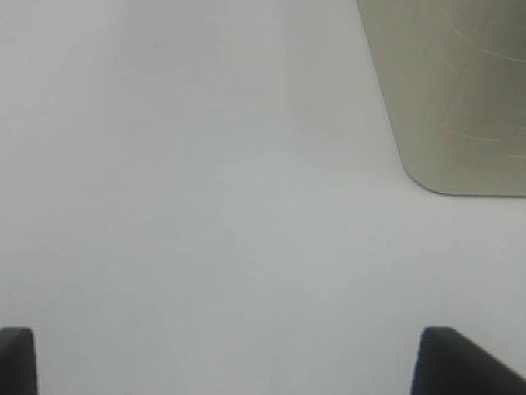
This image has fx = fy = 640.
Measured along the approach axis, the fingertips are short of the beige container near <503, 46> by 26.5 cm.
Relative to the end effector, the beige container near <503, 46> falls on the right.
